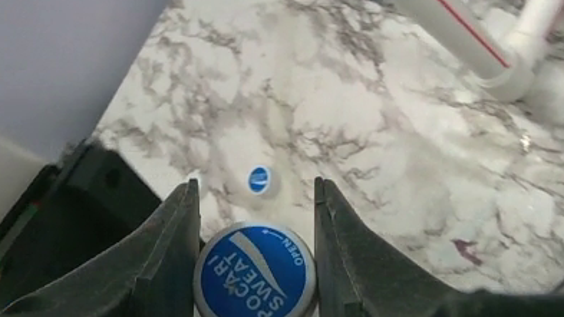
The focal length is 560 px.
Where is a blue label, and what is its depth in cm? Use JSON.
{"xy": [253, 277], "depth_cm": 12.5}
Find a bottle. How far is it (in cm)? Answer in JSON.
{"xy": [233, 301], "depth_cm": 12.3}
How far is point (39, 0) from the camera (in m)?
0.70
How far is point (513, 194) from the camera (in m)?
0.40
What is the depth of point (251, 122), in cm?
59.3
